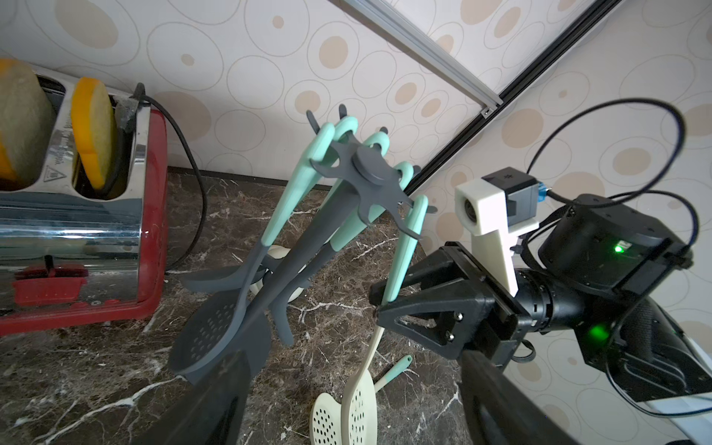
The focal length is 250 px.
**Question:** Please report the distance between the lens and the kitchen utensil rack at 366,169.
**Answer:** 6.6 in

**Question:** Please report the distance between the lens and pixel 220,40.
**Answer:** 15.7 in

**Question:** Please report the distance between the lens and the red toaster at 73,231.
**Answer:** 9.3 in

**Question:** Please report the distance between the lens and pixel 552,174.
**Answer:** 26.4 in

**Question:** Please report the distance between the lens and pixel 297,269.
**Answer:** 9.6 in

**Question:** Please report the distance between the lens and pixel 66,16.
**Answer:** 12.5 in

